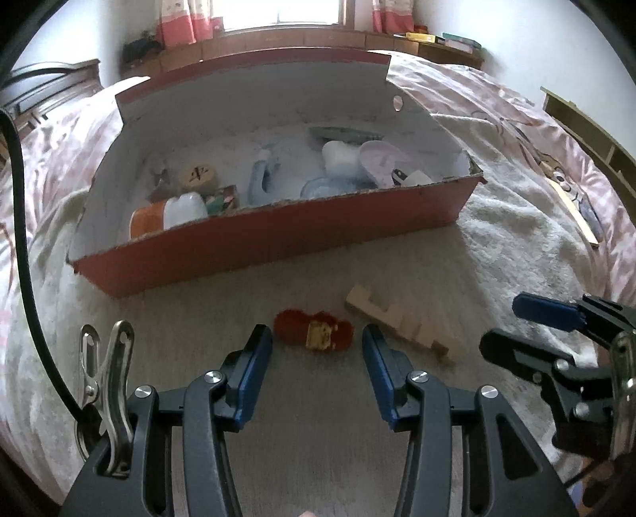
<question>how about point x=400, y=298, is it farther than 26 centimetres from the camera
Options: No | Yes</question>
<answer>No</answer>
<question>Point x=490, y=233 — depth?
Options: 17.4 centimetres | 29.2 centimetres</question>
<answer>17.4 centimetres</answer>
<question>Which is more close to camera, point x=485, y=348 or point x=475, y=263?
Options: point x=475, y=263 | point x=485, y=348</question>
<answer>point x=485, y=348</answer>
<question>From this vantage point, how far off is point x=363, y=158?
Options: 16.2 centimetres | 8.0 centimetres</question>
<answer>16.2 centimetres</answer>
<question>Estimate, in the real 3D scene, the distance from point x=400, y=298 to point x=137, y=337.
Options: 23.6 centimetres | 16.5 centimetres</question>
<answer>16.5 centimetres</answer>
